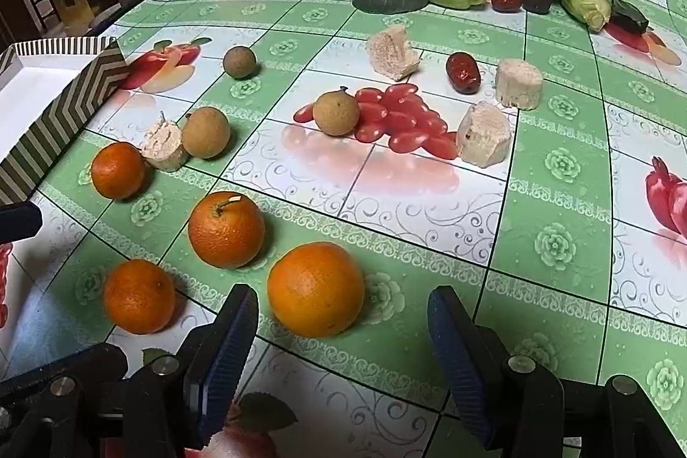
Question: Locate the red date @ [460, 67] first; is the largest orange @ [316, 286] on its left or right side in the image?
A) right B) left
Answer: B)

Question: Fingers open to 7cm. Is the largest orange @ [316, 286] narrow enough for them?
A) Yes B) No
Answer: A)

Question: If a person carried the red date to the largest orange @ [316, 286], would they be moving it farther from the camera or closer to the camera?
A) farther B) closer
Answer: B)

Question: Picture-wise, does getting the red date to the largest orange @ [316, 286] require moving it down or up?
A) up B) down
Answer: B)

